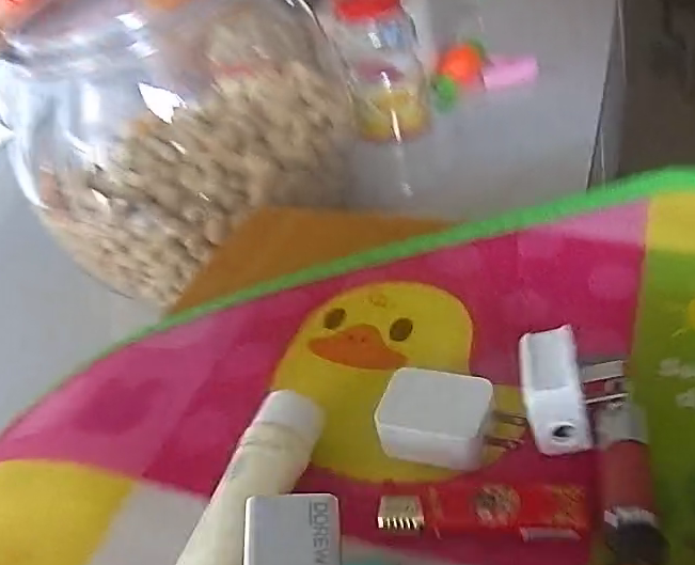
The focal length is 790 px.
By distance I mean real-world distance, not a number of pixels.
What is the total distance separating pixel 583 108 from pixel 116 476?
62.6cm

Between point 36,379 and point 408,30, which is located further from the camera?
point 408,30

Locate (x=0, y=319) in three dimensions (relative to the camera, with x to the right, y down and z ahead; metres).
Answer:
(-0.327, 0.027, 0.706)

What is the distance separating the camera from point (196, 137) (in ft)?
1.904

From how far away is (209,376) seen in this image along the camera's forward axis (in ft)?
1.249

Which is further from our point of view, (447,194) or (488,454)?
(447,194)

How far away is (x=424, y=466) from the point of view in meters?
0.319

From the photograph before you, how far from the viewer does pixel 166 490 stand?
1.078 ft

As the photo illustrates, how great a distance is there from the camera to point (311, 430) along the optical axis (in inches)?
12.98

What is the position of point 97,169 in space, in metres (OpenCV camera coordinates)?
(-0.186, -0.090, 0.579)

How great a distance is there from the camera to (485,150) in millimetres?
752

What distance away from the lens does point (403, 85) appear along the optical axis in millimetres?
772

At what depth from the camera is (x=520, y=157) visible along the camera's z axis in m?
0.733

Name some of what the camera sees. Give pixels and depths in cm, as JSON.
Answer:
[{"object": "duck mat", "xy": [385, 307], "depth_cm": 39.8}]

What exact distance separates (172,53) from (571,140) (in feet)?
1.270

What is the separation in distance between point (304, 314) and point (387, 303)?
0.042m

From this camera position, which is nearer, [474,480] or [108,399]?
[474,480]

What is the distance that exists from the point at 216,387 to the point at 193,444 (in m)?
0.036
